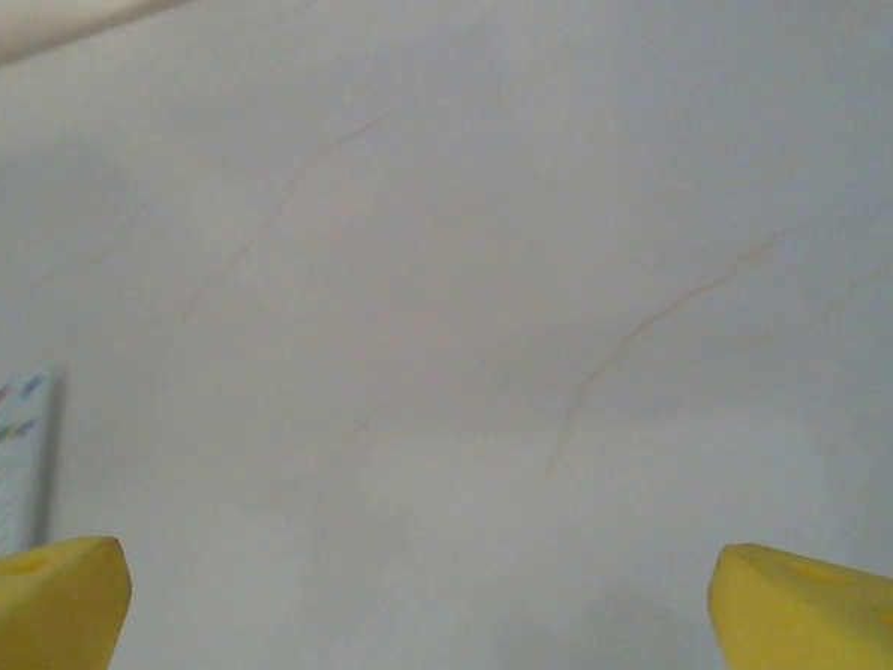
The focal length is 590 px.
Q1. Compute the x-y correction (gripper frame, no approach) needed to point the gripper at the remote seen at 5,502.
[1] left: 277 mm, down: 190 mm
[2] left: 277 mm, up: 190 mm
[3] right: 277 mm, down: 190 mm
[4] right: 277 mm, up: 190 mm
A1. 1

